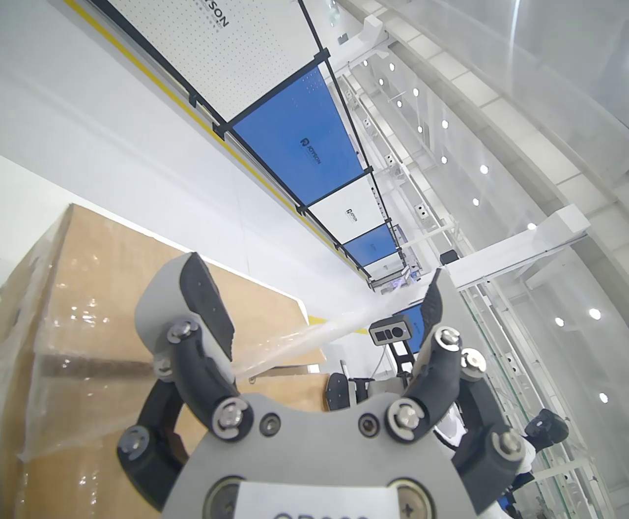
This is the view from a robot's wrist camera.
The depth of pixel (276,21) is 1.6 m.
The actual distance between pixel (282,4) and pixel (395,14) is close to 7.9 m.
Out of pixel (395,14) and pixel (562,293), closest to the camera is pixel (562,293).
The distance from the camera to pixel (464,14) is 5.0 m.
The distance from the camera to pixel (299,179) exceeds that to pixel (282,4) by 1.4 m.
